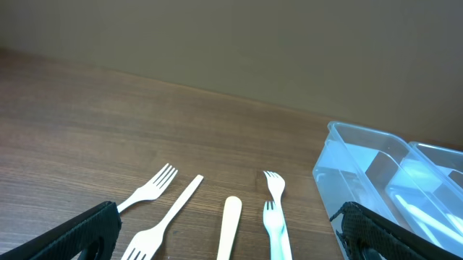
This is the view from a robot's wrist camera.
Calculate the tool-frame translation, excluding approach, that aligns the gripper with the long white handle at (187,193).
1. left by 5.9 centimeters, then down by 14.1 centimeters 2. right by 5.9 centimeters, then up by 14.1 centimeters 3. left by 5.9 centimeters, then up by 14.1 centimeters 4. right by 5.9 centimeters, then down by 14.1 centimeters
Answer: 1
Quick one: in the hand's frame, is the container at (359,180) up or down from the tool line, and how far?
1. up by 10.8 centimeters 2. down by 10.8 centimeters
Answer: 2
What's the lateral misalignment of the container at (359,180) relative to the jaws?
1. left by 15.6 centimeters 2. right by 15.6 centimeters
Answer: 2
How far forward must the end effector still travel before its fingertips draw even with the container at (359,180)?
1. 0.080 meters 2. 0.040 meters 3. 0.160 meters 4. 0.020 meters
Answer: 3
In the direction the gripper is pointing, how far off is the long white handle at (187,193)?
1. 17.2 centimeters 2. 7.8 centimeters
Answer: 1
